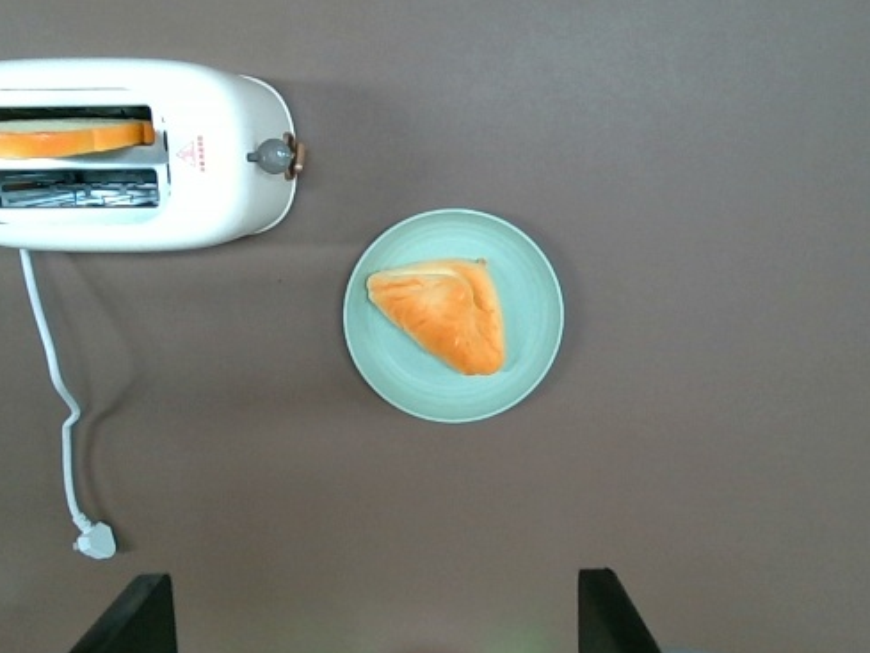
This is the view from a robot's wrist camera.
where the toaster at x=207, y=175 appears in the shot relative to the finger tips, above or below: above
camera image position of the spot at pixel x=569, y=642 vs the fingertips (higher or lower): lower
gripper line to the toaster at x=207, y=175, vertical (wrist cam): 0.116 metres up
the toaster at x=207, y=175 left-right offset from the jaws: 0.139 metres to the left
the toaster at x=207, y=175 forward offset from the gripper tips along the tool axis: 0.321 metres
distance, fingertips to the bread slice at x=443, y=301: 0.446 metres
